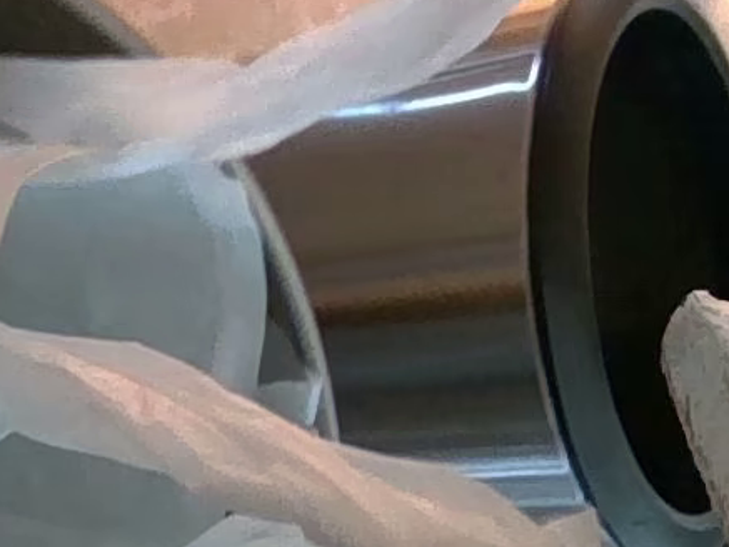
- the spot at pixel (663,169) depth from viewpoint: 433 mm.
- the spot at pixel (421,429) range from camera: 336 mm.
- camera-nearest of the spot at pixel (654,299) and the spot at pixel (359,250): The spot at pixel (359,250).
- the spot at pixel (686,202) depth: 443 mm.
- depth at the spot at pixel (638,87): 404 mm.
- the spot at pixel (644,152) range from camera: 426 mm.
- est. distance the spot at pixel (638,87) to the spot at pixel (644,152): 31 mm.
